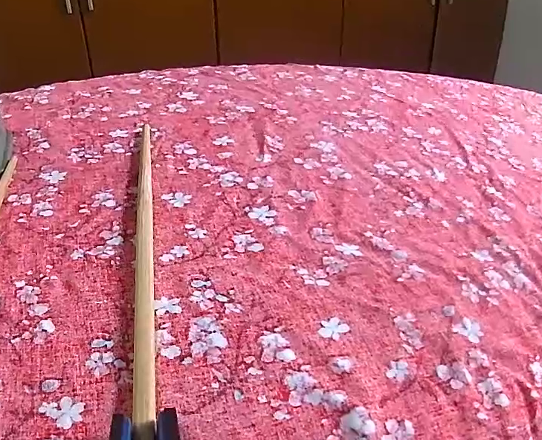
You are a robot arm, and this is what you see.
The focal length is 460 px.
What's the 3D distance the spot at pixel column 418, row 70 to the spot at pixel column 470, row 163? The 3D distance between the spot at pixel column 418, row 70 and the spot at pixel column 470, row 163 comes to 151.3cm.
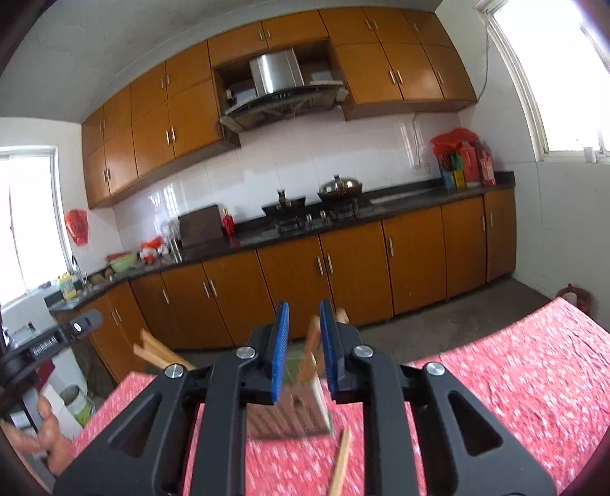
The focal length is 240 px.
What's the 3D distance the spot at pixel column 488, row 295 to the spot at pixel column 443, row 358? The 3D distance between the spot at pixel column 488, row 295 and the spot at pixel column 443, row 358 comes to 148.5cm.
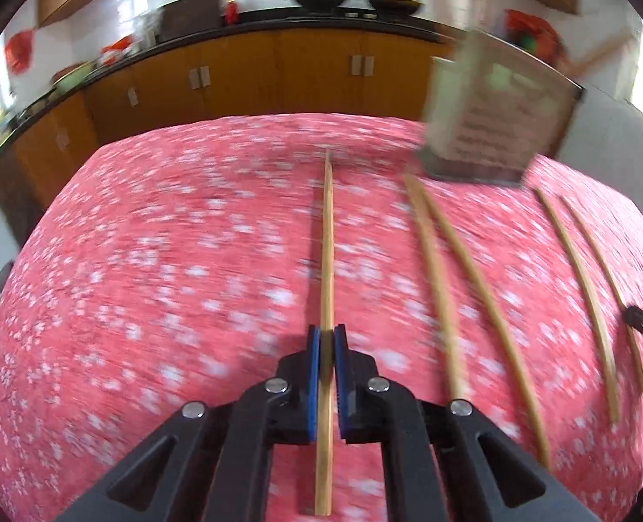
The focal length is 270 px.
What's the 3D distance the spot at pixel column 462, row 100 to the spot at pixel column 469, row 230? The 3D distance between the spot at pixel column 462, row 100 and the spot at pixel column 469, row 230 comes to 10.4cm.
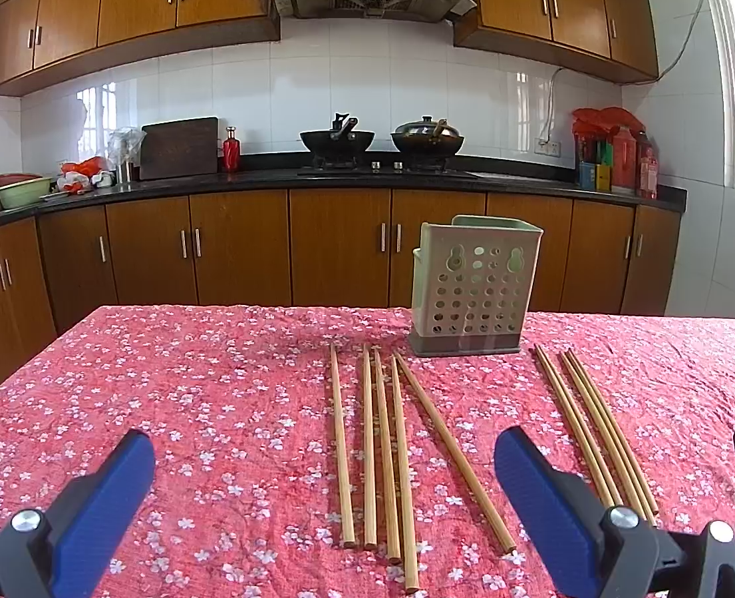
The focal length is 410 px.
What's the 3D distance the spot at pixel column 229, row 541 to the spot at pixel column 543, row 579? The 3D distance between the spot at pixel column 229, row 541 and the spot at pixel column 543, row 579 comes to 18.5cm.
